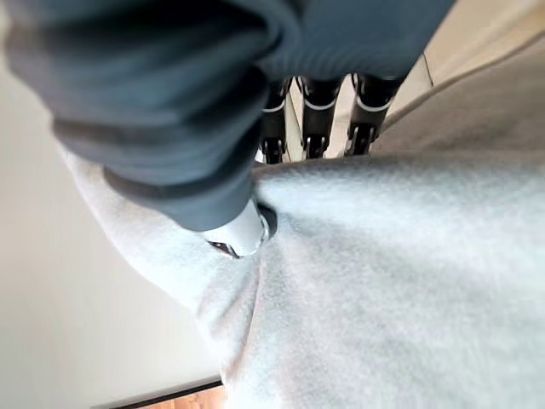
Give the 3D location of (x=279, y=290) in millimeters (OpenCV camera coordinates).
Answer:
(9, 34, 122)

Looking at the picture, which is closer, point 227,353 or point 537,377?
point 537,377

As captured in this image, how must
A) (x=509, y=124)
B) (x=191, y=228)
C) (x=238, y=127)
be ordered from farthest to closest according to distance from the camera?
(x=509, y=124) > (x=191, y=228) > (x=238, y=127)

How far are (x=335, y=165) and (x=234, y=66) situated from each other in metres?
0.061

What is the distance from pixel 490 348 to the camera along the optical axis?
0.090m

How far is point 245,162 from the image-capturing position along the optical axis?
2.99 inches

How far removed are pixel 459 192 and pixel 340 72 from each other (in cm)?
5.8

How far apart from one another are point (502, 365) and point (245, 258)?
10.0cm

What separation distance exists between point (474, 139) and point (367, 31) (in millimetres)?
95

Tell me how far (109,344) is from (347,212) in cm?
79.6

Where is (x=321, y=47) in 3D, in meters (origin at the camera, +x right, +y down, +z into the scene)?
(0.014, -0.039, 0.063)

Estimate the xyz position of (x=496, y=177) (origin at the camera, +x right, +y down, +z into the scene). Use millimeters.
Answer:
(77, -13, 88)

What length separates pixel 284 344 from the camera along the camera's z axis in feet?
0.394

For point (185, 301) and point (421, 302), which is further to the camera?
point (185, 301)

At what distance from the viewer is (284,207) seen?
11.4 centimetres

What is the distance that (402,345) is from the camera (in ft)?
0.341

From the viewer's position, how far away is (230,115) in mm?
61

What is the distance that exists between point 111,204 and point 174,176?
0.075m

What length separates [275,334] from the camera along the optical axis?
122mm

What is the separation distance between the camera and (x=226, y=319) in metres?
0.136

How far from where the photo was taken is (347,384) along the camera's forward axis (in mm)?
108

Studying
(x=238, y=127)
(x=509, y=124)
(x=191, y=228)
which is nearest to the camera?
(x=238, y=127)
